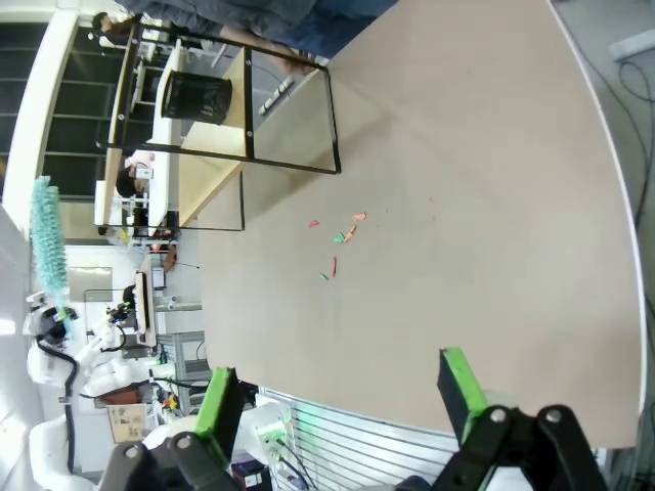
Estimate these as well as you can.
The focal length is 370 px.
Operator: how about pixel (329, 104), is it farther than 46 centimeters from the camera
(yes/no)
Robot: yes
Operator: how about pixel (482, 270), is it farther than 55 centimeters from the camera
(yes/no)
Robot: no
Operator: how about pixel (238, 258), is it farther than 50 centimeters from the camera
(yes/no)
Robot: yes
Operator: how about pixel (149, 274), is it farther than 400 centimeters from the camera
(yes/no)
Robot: no
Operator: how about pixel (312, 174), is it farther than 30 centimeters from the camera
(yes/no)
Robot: yes
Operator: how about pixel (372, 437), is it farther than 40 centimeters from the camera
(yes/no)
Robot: yes
